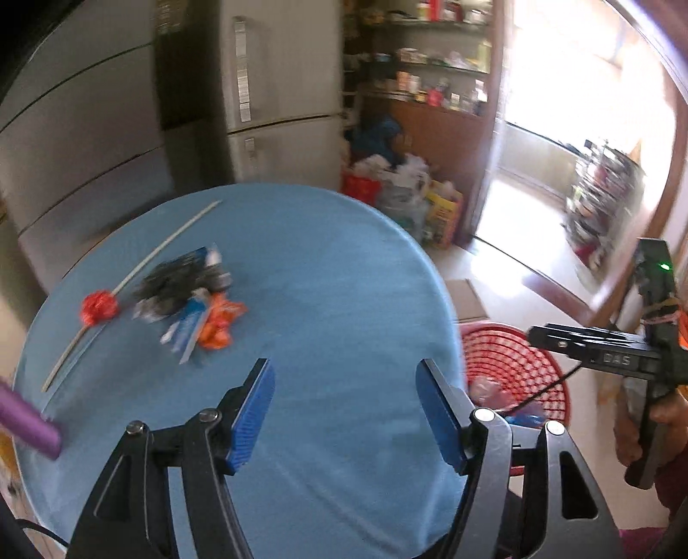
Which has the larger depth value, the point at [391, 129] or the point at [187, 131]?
point at [391, 129]
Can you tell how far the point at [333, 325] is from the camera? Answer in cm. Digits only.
30.9
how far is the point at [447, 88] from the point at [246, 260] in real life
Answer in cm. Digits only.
152.2
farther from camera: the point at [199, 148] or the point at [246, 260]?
point at [199, 148]
